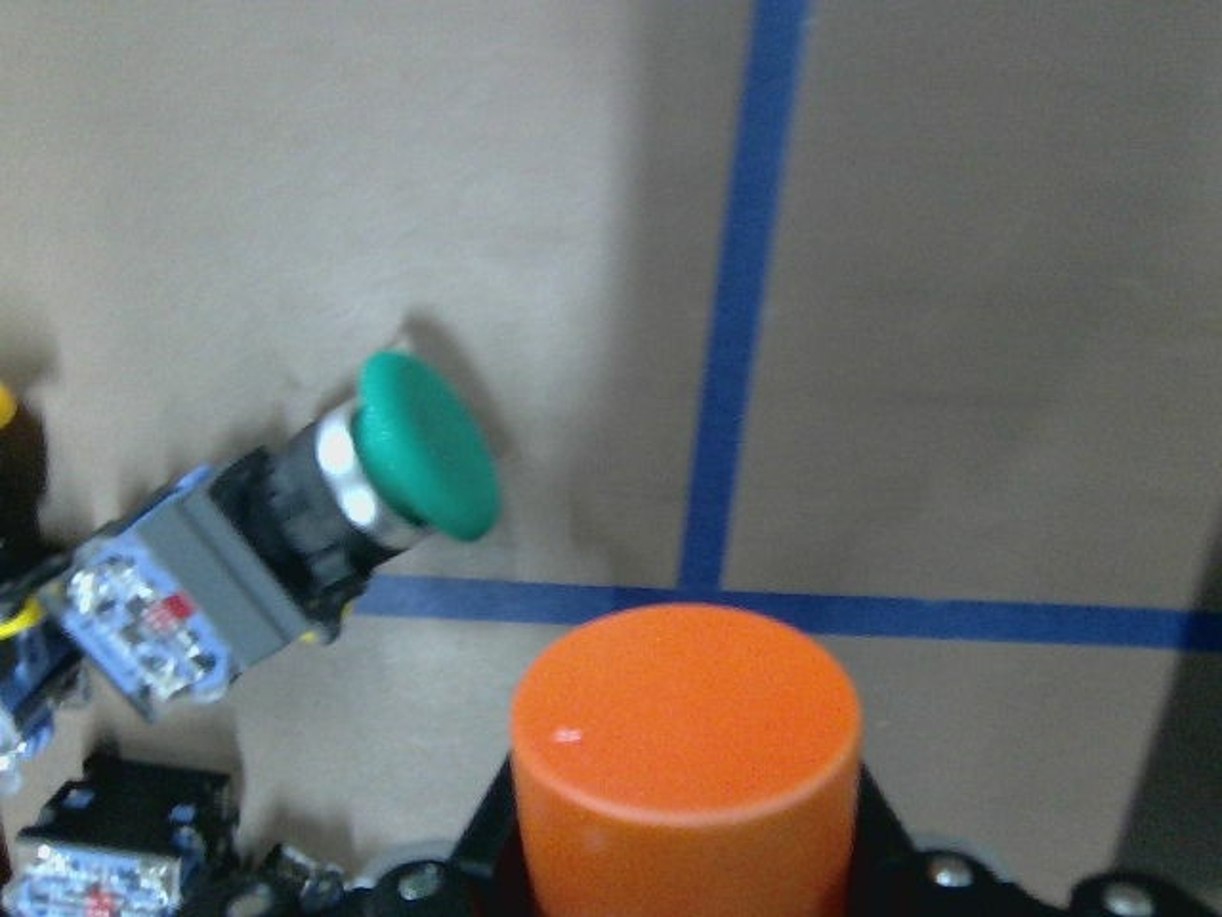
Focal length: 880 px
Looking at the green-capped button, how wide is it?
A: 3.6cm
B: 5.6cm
A
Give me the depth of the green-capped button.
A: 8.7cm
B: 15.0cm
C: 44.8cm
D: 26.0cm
B
